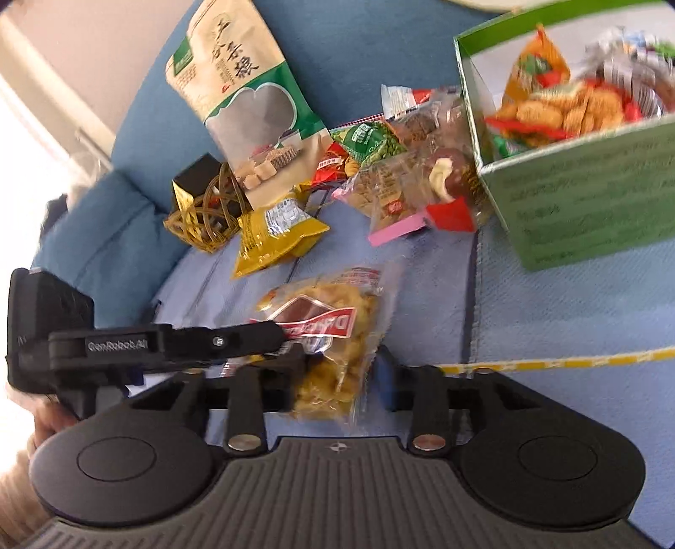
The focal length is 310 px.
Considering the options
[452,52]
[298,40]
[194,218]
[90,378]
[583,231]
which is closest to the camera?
[583,231]

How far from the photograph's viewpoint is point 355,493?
0.043m

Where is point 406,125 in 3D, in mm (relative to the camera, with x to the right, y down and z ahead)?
(47, -109, 203)

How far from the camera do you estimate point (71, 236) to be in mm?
453

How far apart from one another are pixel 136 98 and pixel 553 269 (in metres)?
0.691

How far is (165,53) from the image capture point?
1.188ft

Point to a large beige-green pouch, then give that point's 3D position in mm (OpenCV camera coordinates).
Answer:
(249, 101), at (-102, -197, 301)

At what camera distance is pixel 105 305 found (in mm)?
461

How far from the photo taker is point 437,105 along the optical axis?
17.2 centimetres

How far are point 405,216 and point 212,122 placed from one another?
0.943ft

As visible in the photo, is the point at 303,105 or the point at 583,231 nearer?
the point at 583,231

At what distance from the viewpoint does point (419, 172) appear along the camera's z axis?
175 millimetres

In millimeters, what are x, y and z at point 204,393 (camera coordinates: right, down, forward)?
(-39, 33, 80)

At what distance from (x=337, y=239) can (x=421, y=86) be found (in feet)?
0.613

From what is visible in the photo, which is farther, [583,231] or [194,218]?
[194,218]

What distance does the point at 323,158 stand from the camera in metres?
0.302

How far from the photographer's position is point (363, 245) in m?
0.234

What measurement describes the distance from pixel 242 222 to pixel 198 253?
0.267 metres
